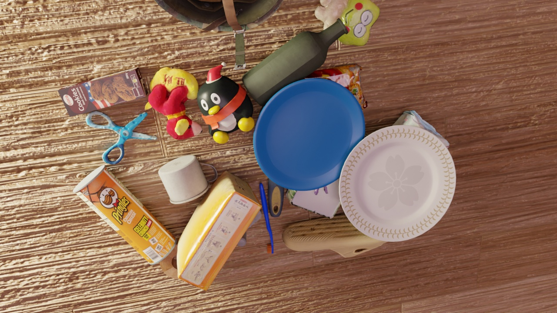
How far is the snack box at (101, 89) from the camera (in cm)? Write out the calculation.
Opposite edges: (63, 103), (141, 82)
Actual size across the line of sight ≈ 14.9 cm
Size in the image = √((141 − 63)² + (103 − 82)²) = 81 px
Focal length ≈ 400 px
Distance = focal length × actual size ÷ size in the image = 400 × 14.9 ÷ 81 = 73.6 cm
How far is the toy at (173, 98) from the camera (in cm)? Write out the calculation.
Opposite edges: (174, 68), (174, 138)
Actual size across the line of sight ≈ 13.3 cm
Size in the image = 138 − 68 = 70 px
Distance = focal length × actual size ÷ size in the image = 400 × 13.3 ÷ 70 = 76.0 cm
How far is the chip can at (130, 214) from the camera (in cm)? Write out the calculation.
Opposite edges: (86, 176), (166, 256)
Actual size across the line of sight ≈ 23.0 cm
Size in the image = √((166 − 86)² + (256 − 176)²) = 113 px
Distance = focal length × actual size ÷ size in the image = 400 × 23.0 ÷ 113 = 81.4 cm
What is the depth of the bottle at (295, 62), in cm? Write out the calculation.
Opposite edges: (249, 94), (343, 23)
Actual size across the line of sight ≈ 21.7 cm
Size in the image = √((343 − 249)² + (94 − 23)²) = 118 px
Distance = focal length × actual size ÷ size in the image = 400 × 21.7 ÷ 118 = 73.6 cm
